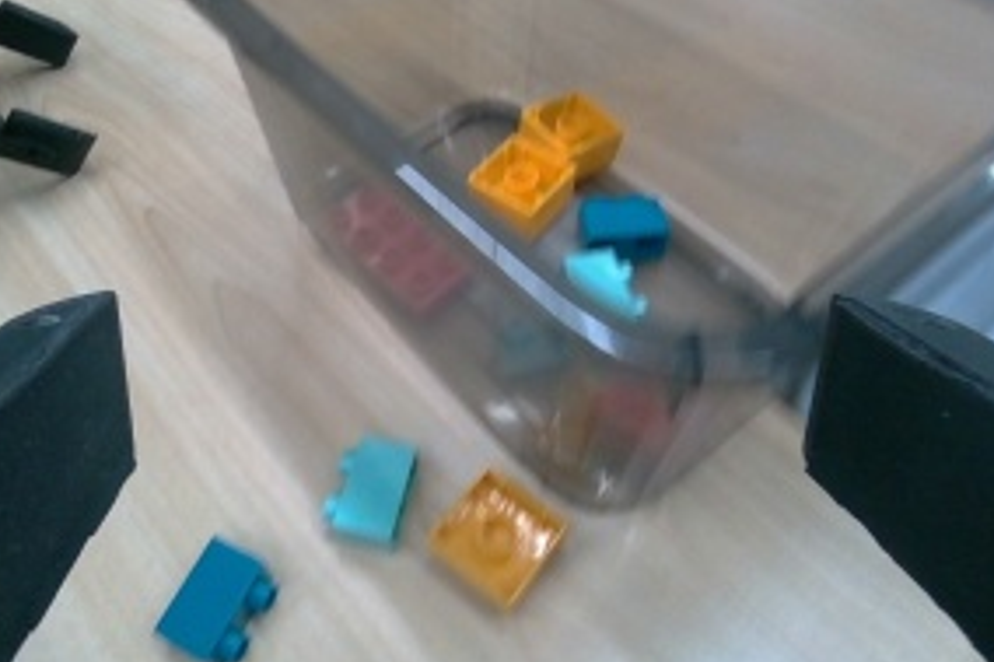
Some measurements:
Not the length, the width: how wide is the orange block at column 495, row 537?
About 3.1cm across.

